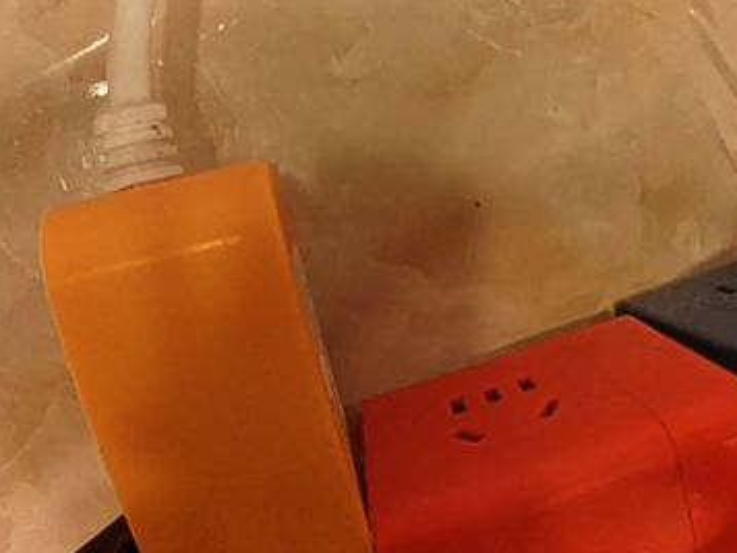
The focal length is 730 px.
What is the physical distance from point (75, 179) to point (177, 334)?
2.67 inches

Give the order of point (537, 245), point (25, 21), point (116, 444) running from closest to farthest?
point (116, 444)
point (25, 21)
point (537, 245)

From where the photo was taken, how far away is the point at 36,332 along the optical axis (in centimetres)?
14.1

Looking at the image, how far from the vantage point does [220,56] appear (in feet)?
0.462

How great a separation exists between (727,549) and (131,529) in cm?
8.4

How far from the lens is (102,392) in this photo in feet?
0.289

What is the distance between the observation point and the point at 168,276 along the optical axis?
0.087m

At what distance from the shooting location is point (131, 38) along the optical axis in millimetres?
115

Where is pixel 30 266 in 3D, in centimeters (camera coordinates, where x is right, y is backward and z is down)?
(-6.9, -13.9, -0.1)

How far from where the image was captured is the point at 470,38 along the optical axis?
0.487ft

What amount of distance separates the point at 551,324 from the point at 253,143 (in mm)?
75

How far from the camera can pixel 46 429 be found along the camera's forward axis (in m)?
0.143

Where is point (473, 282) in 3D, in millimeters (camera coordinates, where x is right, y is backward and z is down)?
(22, -154, 1)

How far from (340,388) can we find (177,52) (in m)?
0.076

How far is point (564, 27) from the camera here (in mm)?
151

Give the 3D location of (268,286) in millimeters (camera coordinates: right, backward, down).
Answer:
(-12, -88, 1)

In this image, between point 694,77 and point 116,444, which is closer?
point 116,444

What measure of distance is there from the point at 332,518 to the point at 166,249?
0.040 metres

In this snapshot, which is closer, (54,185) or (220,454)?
(220,454)

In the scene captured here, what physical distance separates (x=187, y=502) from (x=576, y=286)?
0.101 meters

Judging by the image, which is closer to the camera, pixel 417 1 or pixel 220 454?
pixel 220 454

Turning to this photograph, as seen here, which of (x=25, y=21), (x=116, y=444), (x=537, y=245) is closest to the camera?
(x=116, y=444)

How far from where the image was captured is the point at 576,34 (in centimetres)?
15.2
